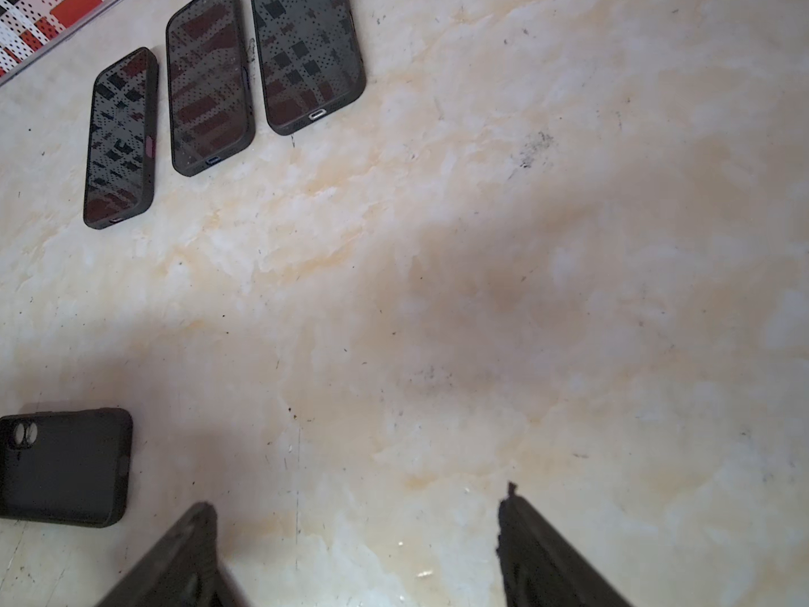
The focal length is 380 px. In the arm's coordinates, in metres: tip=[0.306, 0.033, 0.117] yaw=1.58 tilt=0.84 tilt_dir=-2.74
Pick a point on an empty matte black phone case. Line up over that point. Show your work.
Empty matte black phone case: at (58, 464)
Spot straight below the gripper: (436, 483)
Gap right in the picture ≈ -0.291 m
Gap up in the picture ≈ 0.003 m
Picture right, in the arm's axes = (cos(yaw), sin(yaw)) = (cos(1.58), sin(1.58)) = (-0.009, 1.000)
Picture up, in the arm's axes = (-sin(yaw), cos(yaw)) = (-1.000, -0.009)
Move = gap right * picture right + gap up * picture up = -0.291 * (-0.009, 1.000) + 0.003 * (-1.000, -0.009) = (0.000, -0.291) m
New position = tip + move = (0.306, 0.033) + (0.000, -0.291) = (0.306, -0.258) m
Length of the move = sqrt(0.000^2 + (-0.291)^2) = 0.291 m
Lined up to begin with (within 0.02 m)? 0.291 >= 0.02, so no
